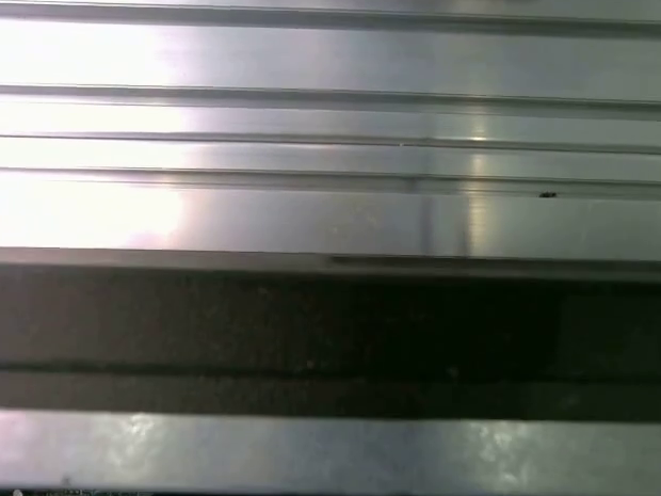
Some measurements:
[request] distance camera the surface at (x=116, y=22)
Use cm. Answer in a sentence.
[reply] Along the camera's viewing axis, the surface at (x=116, y=22) is 20.4 cm out.
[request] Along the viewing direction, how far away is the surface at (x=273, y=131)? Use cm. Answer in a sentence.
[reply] The z-distance from the camera to the surface at (x=273, y=131) is 21.1 cm.
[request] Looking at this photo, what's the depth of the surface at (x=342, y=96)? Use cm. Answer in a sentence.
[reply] In camera coordinates, the surface at (x=342, y=96) has a depth of 20.9 cm.
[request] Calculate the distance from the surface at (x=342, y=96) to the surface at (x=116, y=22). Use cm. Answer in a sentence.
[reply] distance from the surface at (x=342, y=96) to the surface at (x=116, y=22) is roughly 11.5 cm
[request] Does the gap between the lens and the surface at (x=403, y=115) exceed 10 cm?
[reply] yes
